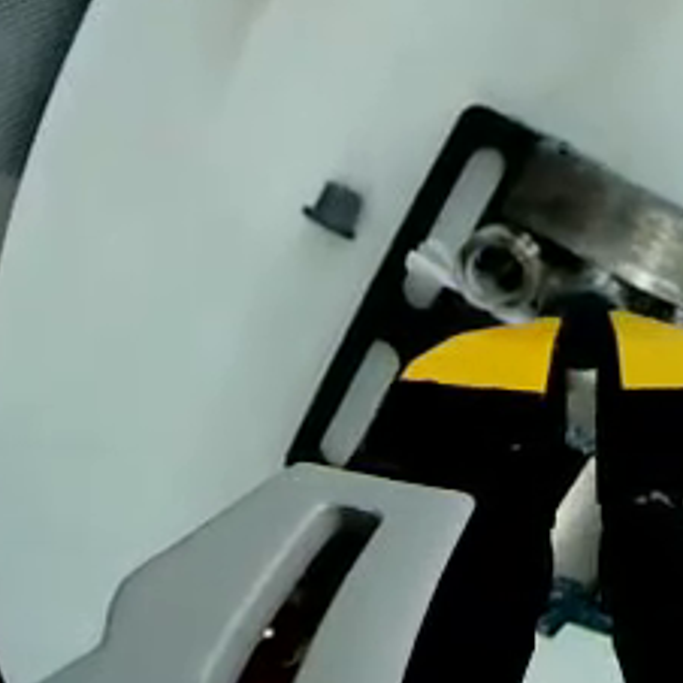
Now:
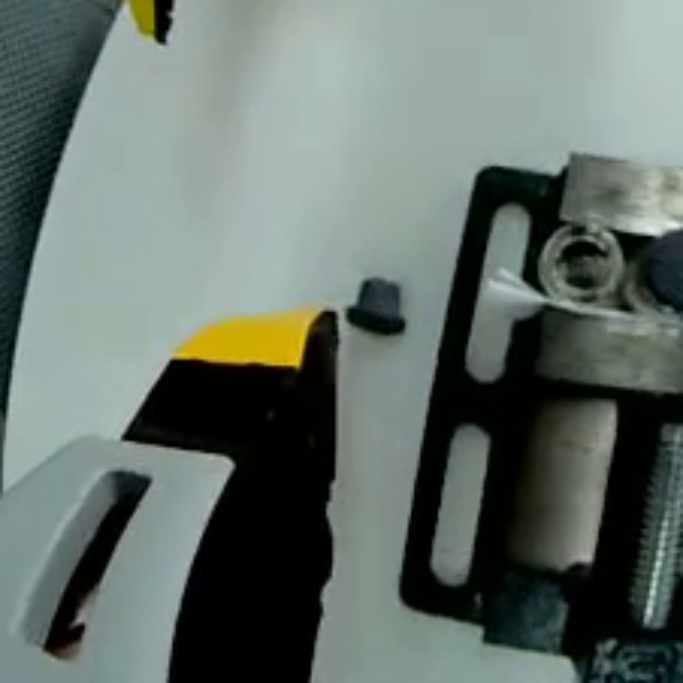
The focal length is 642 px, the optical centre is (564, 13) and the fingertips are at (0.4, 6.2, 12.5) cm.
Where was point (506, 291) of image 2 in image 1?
[426, 265]
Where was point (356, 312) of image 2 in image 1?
[317, 213]
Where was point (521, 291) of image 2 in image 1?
[440, 270]
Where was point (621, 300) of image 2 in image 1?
[536, 307]
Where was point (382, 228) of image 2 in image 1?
[369, 130]
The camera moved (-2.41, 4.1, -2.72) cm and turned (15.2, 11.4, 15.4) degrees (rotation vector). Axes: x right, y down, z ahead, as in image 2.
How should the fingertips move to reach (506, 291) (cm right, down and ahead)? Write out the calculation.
Match in image 1: (426, 265)
Lens distortion: large, but it has little effect on this depth
With the camera's turn undone = (426, 265) rotated by (-15.2, -11.4, -15.4) degrees = (366, 570)
Parallax in y = 570 - 291 = 279 px
Pixels from centre = 570 - 13 = 557 px
Depth = (focal length * move down - pixels from centre * move ahead) / parallax = (642 * 4.1 - 557 * (-2.72)) / 279 = (2632.2 - (-1515.04)) / 279 = 4147.24 / 279 = 14.9 cm
Right of the camera ~ -1.5 cm
Down from the camera ~ 6.9 cm
Offset = (right, down, depth) - fingertips = (-1.5, 6.9, 14.9) - (0.4, 6.2, 12.5) = (-1.9, 0.7, 2.4) cm
Between the fingers? no
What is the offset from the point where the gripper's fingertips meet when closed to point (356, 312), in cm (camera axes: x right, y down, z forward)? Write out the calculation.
Match in image 1: (317, 213)
Lens distortion: large, but it has little effect on this depth
With the camera's turn undone = (317, 213) rotated by (-15.2, -11.4, -15.4) degrees = (211, 555)
Parallax in y = 555 - 312 = 243 px
Pixels from centre = 555 - 13 = 542 px
Depth = (focal length * move down - pixels from centre * move ahead) / parallax = (642 * 4.1 - 542 * (-2.72)) / 243 = (2632.2 - (-1474.24)) / 243 = 4106.44 / 243 = 16.9 cm
Right of the camera ~ -6.2 cm
Down from the camera ~ 8.9 cm
Offset = (right, down, depth) - fingertips = (-6.2, 8.9, 16.9) - (0.4, 6.2, 12.5) = (-6.6, 2.7, 4.4) cm
Between the fingers? no
